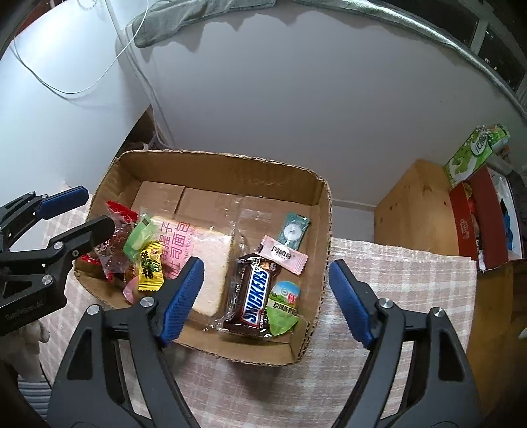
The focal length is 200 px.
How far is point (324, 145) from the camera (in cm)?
64.5
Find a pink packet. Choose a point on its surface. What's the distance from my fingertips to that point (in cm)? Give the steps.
Where the fingertips would meet: at (266, 263), depth: about 12.9 cm
Pink packet: at (285, 255), depth: about 19.7 cm
Ahead = object depth - fingertip depth = 19.7 - 12.9 = 6.8 cm
Right of the fingertips: about 2.0 cm
Down from the fingertips: about 1.1 cm
Total distance = sqrt(ahead^2 + right^2 + down^2) = sqrt(6.8^2 + 2.0^2 + 1.1^2) = 7.2 cm
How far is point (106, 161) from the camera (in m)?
0.450
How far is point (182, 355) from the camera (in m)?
0.167
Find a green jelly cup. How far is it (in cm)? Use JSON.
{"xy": [283, 306], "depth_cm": 16.3}
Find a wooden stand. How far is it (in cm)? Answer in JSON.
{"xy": [418, 210], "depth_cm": 53.0}
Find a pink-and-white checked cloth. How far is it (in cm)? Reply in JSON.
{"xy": [395, 273], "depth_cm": 19.3}
